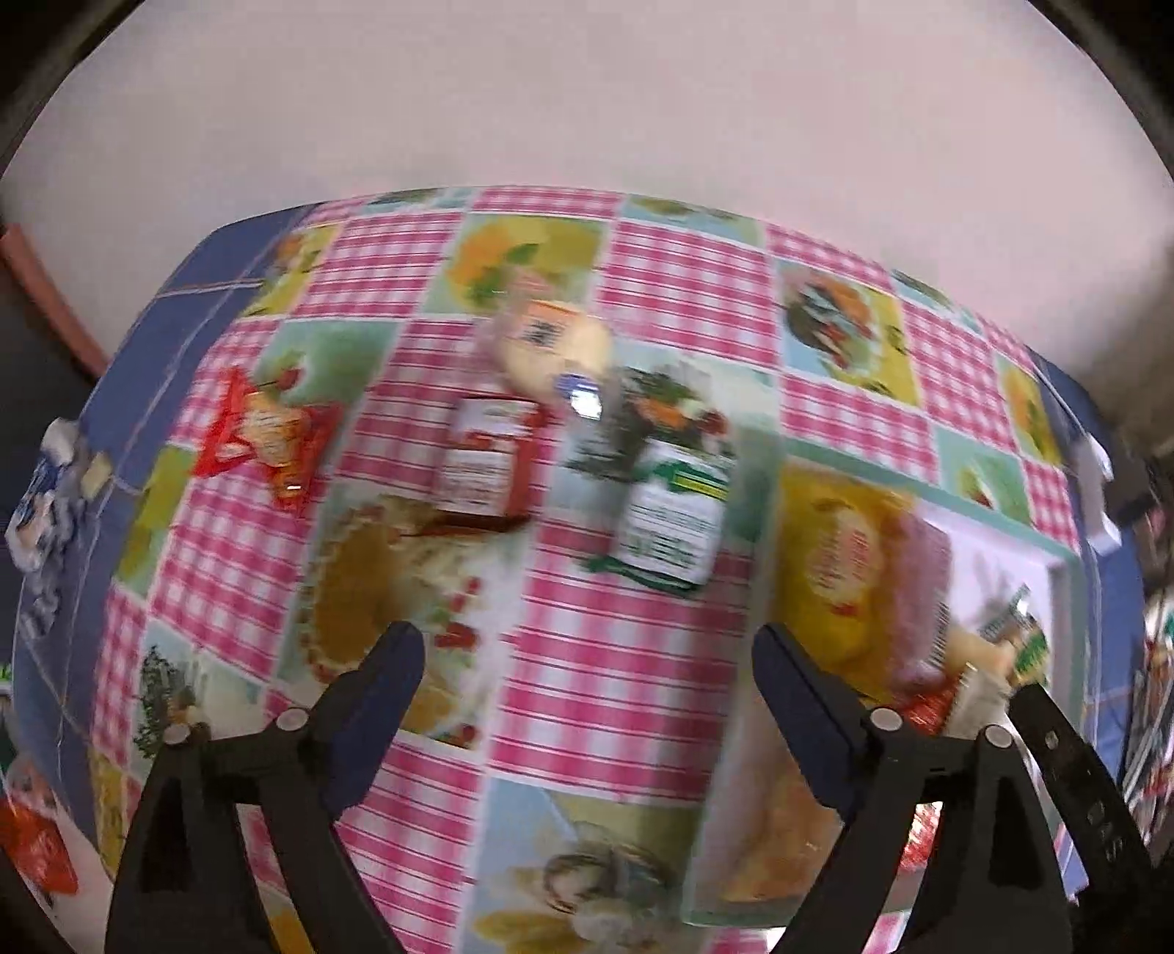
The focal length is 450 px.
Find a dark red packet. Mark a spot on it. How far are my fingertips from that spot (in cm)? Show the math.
Where the fingertips would meet: at (584, 622), depth ≈ 13.1 cm
Dark red packet: at (485, 463), depth ≈ 20.0 cm
Ahead = object depth - fingertip depth = 20.0 - 13.1 = 6.9 cm
Right of the fingertips ≈ -4.5 cm
Down from the fingertips ≈ -5.3 cm
Straight-line distance = sqrt(ahead^2 + right^2 + down^2) = sqrt(6.9^2 + (-4.5)^2 + (-5.3)^2) = 9.8 cm
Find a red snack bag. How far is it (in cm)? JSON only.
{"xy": [261, 437], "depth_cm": 18.5}
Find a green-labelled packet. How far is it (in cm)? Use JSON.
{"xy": [672, 514], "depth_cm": 19.3}
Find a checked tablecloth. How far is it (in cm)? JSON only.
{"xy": [610, 661], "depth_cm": 19.1}
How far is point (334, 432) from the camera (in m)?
0.237
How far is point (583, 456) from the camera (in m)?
0.231
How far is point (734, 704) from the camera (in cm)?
15.6
